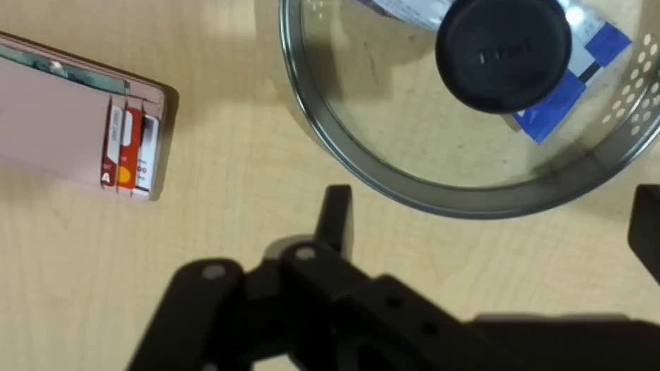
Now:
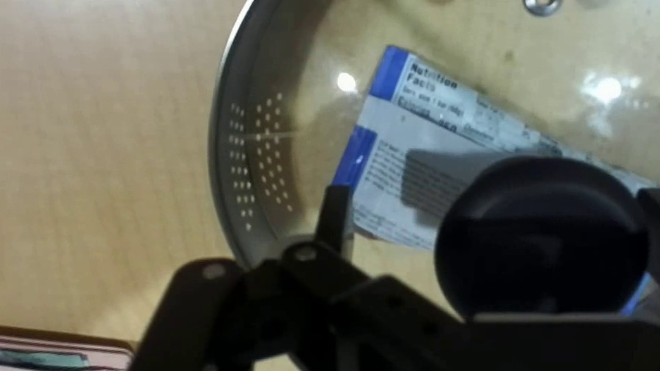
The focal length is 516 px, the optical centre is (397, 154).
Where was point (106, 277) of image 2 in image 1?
[159, 20]
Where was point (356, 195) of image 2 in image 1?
out of view
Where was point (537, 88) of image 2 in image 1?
out of view
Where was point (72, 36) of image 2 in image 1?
out of view
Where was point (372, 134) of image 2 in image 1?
out of view
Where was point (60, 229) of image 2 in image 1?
out of view
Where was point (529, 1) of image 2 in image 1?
out of view
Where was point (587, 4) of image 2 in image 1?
out of view
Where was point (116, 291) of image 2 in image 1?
[164, 35]
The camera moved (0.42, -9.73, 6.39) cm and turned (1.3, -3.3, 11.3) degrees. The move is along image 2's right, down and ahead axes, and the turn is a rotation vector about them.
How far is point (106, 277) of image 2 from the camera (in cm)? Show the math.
Same point in image 1: (159, 20)
Lens distortion: small
Corrected for the turn = (159, 20) rotated by (-1.3, 3.3, -11.3) degrees = (175, 80)
Shift in y = 80 − 277 = -197 px
Pixels from centre = 80 − 154 = -74 px
Depth = (focal length × move down − pixels from centre × move ahead) ÷ shift = (516 × (-9.73) − (-74) × 6.39) ÷ (-197) = (-5020.68 − (-472.86)) ÷ (-197) = -4547.82 ÷ (-197) = 23.1 cm
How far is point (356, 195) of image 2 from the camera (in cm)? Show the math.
Same point in image 1: out of view, so can't triangulate
Depth by eye ≈ 20.0 cm
